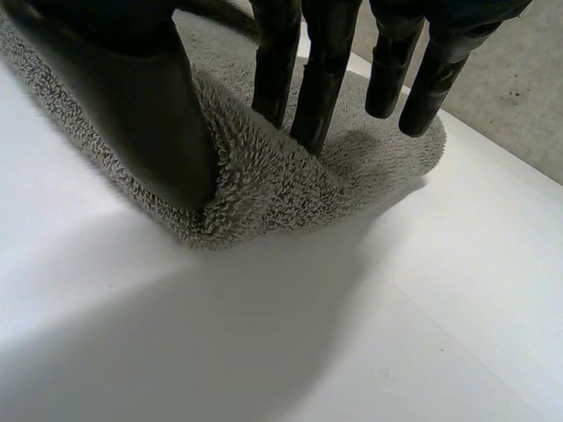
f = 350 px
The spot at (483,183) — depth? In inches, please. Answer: 17.5
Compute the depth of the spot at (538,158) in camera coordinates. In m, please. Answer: 0.556
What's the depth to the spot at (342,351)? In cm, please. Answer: 22.8
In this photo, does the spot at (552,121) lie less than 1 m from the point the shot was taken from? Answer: Yes.
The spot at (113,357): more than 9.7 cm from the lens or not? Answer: Yes.
